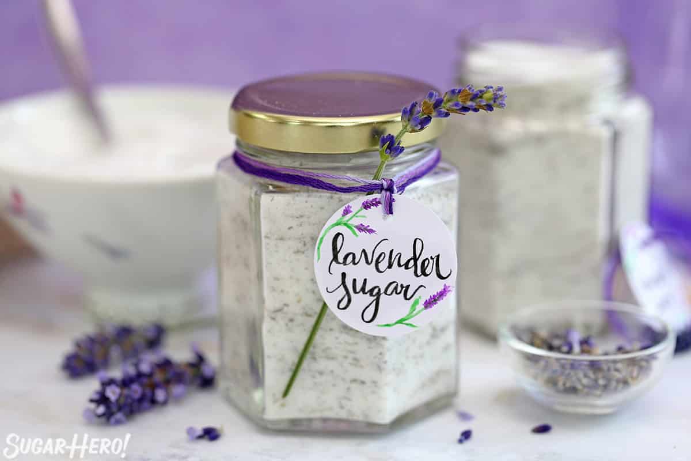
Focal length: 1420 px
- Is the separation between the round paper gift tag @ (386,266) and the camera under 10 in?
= No
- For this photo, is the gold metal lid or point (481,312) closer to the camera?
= gold metal lid
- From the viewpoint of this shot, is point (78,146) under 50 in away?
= Yes
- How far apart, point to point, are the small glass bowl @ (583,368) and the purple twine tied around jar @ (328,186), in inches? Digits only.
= 4.0
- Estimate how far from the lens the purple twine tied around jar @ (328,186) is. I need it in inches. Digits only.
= 16.6
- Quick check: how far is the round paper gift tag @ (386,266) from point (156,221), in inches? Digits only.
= 4.3
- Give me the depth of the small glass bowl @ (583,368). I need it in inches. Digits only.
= 17.7
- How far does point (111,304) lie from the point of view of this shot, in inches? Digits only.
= 21.3
